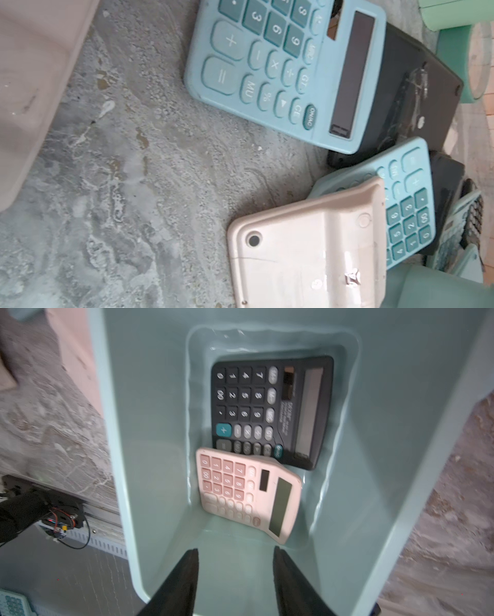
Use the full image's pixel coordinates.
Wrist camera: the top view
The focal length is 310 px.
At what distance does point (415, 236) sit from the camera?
29.0cm

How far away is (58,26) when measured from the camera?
13.2 centimetres

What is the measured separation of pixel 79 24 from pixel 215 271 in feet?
0.53

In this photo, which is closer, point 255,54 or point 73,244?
point 73,244

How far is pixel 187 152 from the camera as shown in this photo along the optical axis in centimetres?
19.8

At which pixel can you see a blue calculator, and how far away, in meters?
[284,29], 0.209 meters

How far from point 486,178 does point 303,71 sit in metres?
0.65

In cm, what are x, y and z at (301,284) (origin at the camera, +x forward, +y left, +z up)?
(23.4, -4.2, -9.3)

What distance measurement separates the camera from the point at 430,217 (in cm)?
29.3

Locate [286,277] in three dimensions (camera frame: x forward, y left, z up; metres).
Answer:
(0.230, -0.030, -0.086)

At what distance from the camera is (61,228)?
0.528ft

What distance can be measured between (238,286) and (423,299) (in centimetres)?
20.7

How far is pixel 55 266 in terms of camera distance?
0.16 meters

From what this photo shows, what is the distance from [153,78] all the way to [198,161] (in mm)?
54

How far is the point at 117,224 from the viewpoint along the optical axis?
17.7 cm

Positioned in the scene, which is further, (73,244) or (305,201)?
(305,201)

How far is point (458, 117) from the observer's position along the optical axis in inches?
19.33

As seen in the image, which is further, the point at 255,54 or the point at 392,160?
the point at 392,160
